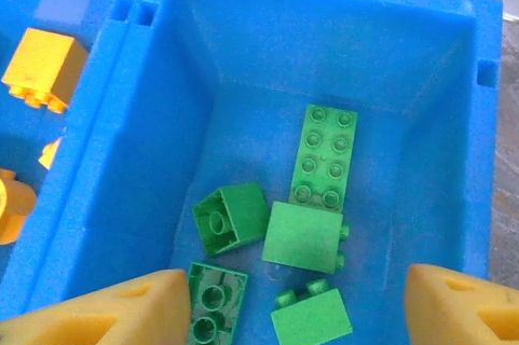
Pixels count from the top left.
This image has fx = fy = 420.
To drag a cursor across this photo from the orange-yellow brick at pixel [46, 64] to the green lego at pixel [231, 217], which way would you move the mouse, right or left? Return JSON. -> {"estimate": "right"}
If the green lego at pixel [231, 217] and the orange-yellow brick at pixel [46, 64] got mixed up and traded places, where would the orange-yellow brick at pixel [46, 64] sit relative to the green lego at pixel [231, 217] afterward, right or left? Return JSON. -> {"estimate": "right"}
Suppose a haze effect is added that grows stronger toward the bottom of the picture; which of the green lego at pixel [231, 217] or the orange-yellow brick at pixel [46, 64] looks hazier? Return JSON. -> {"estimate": "the green lego"}
